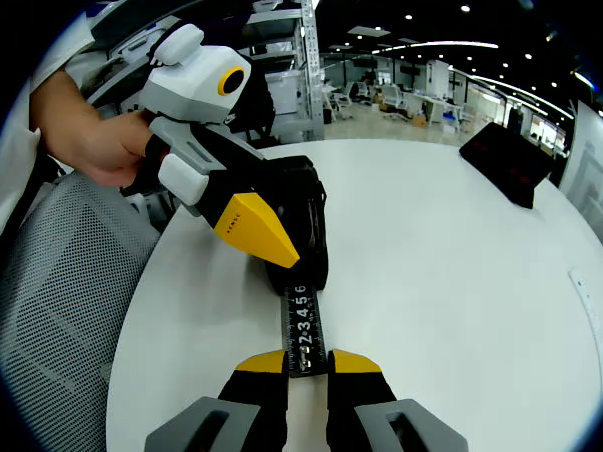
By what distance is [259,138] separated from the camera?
911 millimetres

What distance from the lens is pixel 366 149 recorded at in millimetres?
389

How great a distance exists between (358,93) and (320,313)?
5.597m

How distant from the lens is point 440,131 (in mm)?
3156

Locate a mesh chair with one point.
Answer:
(56, 320)

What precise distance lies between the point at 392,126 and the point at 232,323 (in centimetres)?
397.0

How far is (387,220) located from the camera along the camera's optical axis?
0.218m

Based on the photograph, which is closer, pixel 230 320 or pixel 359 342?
pixel 359 342

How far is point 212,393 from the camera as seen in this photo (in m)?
0.099

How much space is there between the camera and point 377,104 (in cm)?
407.5

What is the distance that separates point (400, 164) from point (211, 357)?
0.374 m

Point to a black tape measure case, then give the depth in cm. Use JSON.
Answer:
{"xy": [296, 220], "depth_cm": 13.9}

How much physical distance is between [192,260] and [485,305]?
28.7 centimetres

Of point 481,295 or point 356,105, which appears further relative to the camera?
point 356,105

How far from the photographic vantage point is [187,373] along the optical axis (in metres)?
0.109

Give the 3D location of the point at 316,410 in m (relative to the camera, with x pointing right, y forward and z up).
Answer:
(0.008, 0.090, -0.108)

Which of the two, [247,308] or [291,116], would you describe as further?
[291,116]

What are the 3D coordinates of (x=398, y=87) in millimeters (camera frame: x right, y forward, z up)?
(2141, 3705, 3223)

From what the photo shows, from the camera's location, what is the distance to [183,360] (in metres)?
0.117
